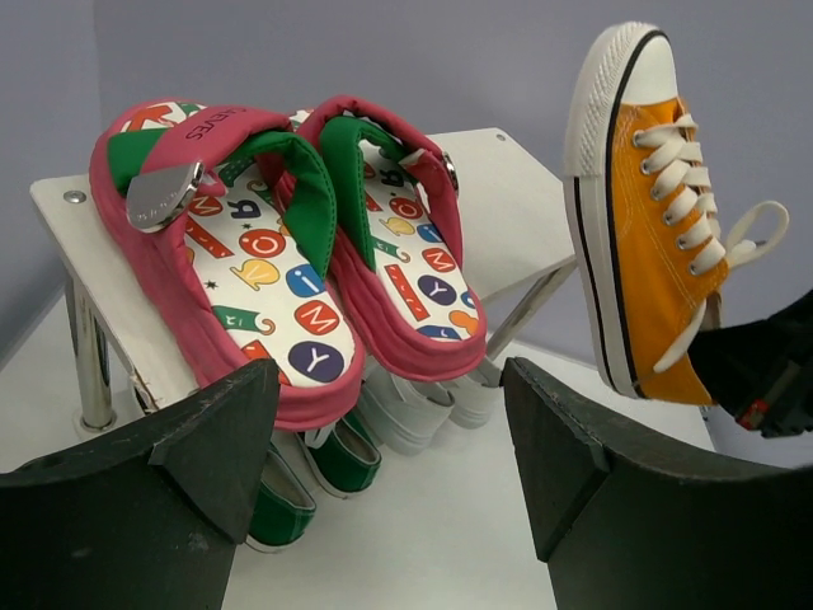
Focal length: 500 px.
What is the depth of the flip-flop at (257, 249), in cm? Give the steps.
Physical span: about 10.7 cm
Endpoints: (158, 308), (334, 205)
Apparent span = sqrt((334 - 158)^2 + (308 - 205)^2) = 204 px
Depth = focal length * physical span / apparent span = 500 * 10.7 / 204 = 26.2 cm
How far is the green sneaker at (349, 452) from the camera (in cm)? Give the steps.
Physical span: about 7.0 cm
Endpoints: (312, 471), (371, 442)
Apparent span = sqrt((371 - 312)^2 + (471 - 442)^2) = 66 px
Depth = focal length * physical span / apparent span = 500 * 7.0 / 66 = 53.0 cm
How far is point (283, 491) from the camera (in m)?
0.451
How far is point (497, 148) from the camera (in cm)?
56.8
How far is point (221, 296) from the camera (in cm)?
23.9
